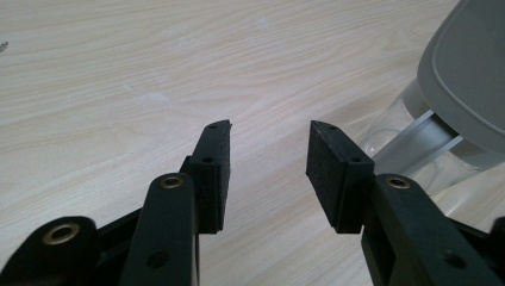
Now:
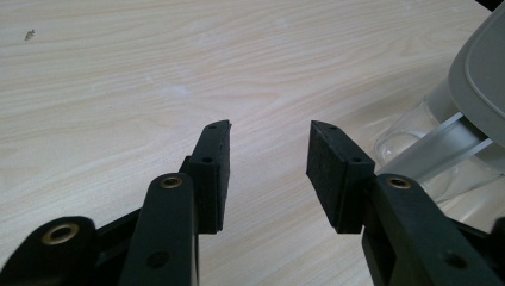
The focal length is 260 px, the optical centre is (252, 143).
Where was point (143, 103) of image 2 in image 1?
[120, 111]
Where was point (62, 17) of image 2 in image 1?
[36, 27]
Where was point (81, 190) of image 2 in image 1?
[56, 203]
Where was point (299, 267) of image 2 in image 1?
[280, 271]
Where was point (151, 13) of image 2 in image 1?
[129, 19]
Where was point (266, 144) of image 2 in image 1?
[246, 148]
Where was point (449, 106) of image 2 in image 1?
[422, 103]
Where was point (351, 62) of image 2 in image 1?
[334, 59]
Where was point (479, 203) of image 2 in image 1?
[464, 197]
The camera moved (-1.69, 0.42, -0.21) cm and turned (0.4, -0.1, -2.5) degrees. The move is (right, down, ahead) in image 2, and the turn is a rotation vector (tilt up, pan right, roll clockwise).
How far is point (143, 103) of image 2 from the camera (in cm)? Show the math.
In image 1: (120, 111)
Lens distortion: small
Without the rotation = (120, 111) rotated by (-0.4, 0.1, 2.5) degrees = (122, 107)
Parallax in x = 122 - 143 = -21 px
Pixels from centre = 122 - 252 = -130 px
Depth = (focal length × move right - pixels from centre × move ahead) / parallax = (260 × (-1.69) - (-130) × (-0.21)) / (-21) = (-439.4 - 27.3) / (-21) = -466.7 / (-21) = 22.2 cm
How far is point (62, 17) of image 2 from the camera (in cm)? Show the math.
In image 1: (36, 27)
Lens distortion: small
Without the rotation = (36, 27) rotated by (-0.4, 0.1, 2.5) degrees = (43, 20)
Parallax in x = 43 - 62 = -19 px
Pixels from centre = 43 - 252 = -209 px
Depth = (focal length × move right - pixels from centre × move ahead) / parallax = (260 × (-1.69) - (-209) × (-0.21)) / (-19) = (-439.4 - 43.89) / (-19) = -483.29 / (-19) = 25.4 cm
